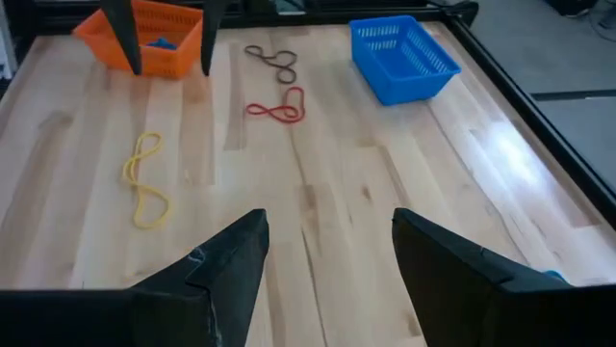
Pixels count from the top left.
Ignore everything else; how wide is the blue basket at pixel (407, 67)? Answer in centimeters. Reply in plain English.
The breadth of the blue basket at pixel (407, 67) is about 16.5 centimeters.
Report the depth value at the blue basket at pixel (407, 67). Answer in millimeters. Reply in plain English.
The estimated depth of the blue basket at pixel (407, 67) from the camera is 515 millimeters.
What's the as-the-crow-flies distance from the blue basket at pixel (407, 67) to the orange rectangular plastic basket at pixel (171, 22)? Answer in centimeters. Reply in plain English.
The orange rectangular plastic basket at pixel (171, 22) lies at a distance from the blue basket at pixel (407, 67) of about 38.7 centimeters.
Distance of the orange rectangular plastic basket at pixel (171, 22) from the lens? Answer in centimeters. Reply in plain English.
The orange rectangular plastic basket at pixel (171, 22) sits 49.5 centimeters from the camera.
